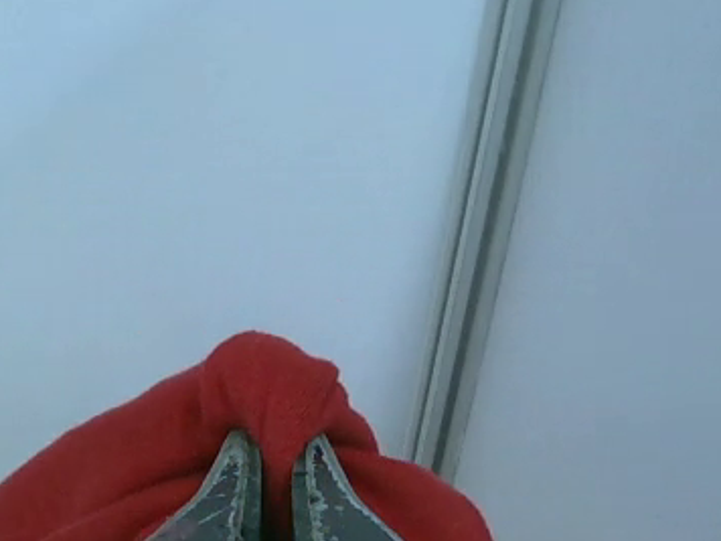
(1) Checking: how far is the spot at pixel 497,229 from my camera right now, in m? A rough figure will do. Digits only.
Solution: 0.53
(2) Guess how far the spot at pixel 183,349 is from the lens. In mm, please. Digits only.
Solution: 526
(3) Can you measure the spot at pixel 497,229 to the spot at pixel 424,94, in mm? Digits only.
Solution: 99
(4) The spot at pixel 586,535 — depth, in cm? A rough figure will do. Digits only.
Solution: 53
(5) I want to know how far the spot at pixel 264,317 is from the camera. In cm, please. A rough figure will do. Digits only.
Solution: 53
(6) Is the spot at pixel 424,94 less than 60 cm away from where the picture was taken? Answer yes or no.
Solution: yes
